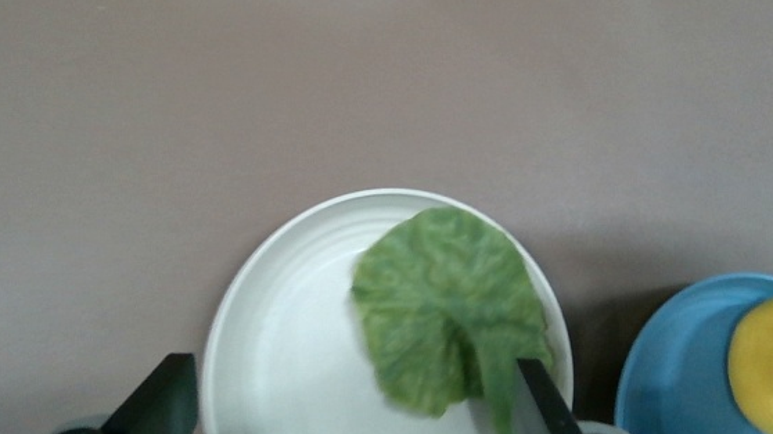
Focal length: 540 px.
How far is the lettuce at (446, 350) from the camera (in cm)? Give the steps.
Actual size ≈ 10.2 cm
Endpoints: (374, 375), (545, 317)
Size in pixels = sqrt((545 - 374)^2 + (375 - 317)^2) = 181 px
Depth = focal length * actual size / size in pixels = 540 * 10.2 / 181 = 30.4 cm
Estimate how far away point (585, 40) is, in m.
0.387
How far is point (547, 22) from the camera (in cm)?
38.5
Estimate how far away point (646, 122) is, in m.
0.380
